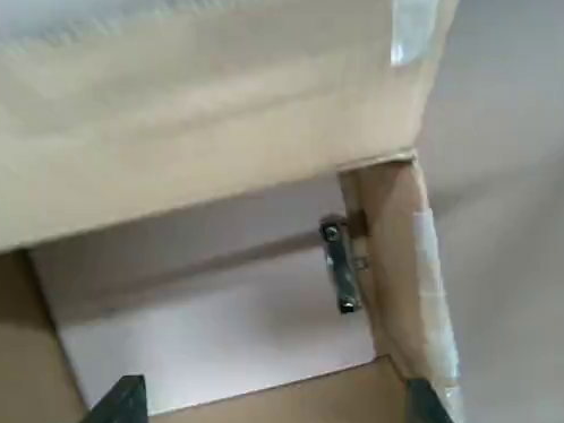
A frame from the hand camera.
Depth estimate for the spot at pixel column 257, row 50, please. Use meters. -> 0.124 meters.
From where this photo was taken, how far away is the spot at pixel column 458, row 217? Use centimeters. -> Looks like 45.1 centimeters.
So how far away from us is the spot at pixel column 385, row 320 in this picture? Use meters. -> It's 0.343 meters away.
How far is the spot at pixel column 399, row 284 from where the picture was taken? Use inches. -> I'd say 9.5 inches.
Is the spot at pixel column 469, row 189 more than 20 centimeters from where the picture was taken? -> Yep.
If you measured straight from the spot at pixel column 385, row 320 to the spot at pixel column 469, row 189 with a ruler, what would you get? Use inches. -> Roughly 7.4 inches in a straight line.
